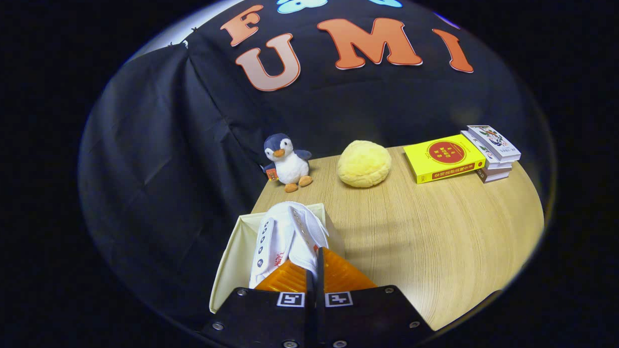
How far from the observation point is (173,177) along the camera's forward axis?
0.569 meters

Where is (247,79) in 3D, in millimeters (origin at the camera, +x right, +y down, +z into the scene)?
(-301, -525, 628)

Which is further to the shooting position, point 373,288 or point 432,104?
point 432,104

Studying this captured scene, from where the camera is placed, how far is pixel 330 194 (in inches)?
19.86

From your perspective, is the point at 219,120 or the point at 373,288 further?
the point at 219,120

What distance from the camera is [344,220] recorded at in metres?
0.406

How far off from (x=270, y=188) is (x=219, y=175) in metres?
0.391

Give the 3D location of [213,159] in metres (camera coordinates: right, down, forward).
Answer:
(-0.521, -0.094, 0.783)

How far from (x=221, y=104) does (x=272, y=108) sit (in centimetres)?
32.4

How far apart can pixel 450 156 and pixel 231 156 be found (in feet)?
3.272

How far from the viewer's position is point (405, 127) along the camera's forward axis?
57.6 cm

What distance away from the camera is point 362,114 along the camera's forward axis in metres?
0.608

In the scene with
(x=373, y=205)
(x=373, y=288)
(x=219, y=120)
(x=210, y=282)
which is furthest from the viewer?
(x=219, y=120)

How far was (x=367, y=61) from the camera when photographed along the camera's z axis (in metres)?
0.444

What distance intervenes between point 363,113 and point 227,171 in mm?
750

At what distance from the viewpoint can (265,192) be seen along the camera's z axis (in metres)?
0.624

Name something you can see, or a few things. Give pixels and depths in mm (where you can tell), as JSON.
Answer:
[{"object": "round yellow cushion", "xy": [364, 163], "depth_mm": 421}, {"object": "wood-grain tabletop", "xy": [439, 235], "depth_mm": 262}, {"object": "white canvas shoe", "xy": [284, 239]}, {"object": "plush penguin", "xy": [286, 162], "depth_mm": 541}, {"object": "open cream storage box", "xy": [229, 265], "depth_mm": 230}]

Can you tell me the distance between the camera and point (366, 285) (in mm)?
74
